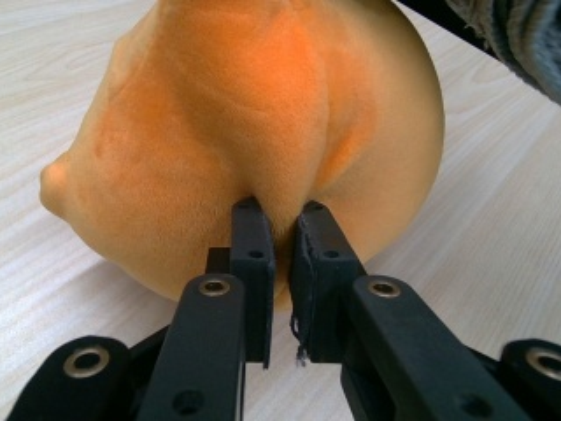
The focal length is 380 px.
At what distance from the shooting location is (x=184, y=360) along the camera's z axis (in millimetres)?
53

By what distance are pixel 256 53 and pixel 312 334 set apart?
0.063 meters

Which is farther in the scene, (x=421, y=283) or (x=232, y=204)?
(x=421, y=283)

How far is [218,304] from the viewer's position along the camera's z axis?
66 mm

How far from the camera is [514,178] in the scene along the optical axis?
10.89 inches

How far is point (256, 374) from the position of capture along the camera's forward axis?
0.156 m

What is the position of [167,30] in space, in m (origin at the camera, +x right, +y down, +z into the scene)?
(-0.027, -0.042, 0.086)

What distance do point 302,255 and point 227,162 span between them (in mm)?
30

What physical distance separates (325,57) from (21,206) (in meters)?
0.159

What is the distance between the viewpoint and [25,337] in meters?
0.140

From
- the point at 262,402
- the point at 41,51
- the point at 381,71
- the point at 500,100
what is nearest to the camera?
the point at 381,71

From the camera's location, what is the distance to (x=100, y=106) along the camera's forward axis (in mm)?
103

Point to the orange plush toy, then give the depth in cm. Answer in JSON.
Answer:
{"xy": [251, 132], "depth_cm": 8.9}

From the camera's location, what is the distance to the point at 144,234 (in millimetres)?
100

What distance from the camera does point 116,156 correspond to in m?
0.097

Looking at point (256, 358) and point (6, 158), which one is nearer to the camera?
point (256, 358)

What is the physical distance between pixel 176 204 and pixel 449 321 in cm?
15.8

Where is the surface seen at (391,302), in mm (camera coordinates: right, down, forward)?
(19, 16, 69)
